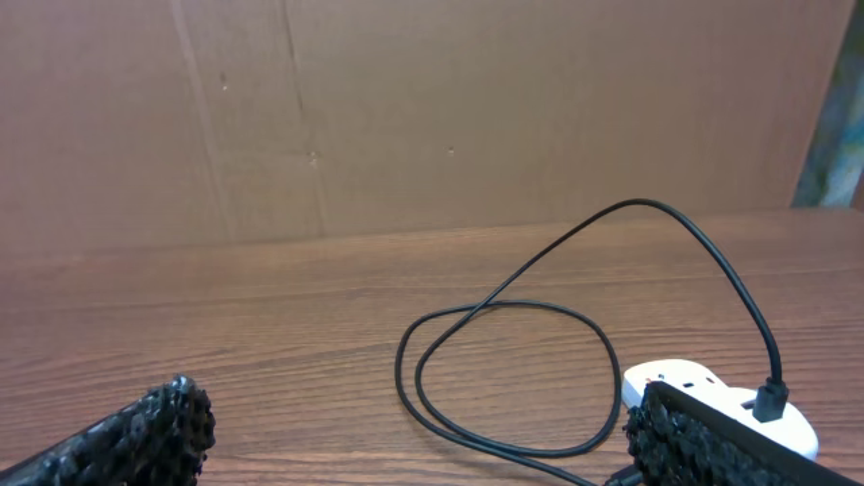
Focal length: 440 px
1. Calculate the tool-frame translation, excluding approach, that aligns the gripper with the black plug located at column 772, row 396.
right by 183 mm and down by 100 mm
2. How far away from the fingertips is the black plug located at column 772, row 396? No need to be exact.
234 mm
